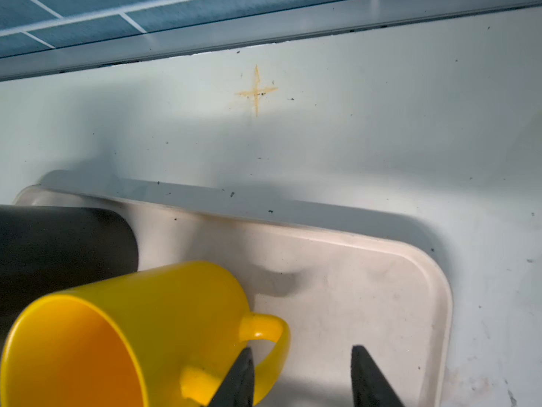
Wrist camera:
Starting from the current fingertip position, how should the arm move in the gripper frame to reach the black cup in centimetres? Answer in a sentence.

The TCP reaches the black cup after a tool-frame translation of 15.6 centimeters left, 0.9 centimeters up and 5.5 centimeters forward.

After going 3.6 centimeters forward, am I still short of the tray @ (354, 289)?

Yes

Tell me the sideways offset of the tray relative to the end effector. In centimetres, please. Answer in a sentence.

The off-center distance of the tray from the gripper centerline is 3.8 centimeters right.

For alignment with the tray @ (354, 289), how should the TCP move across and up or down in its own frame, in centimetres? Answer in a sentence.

Aligning the claw with the tray @ (354, 289) in the gripper's frame takes 3.8 centimeters right and 3.0 centimeters down.

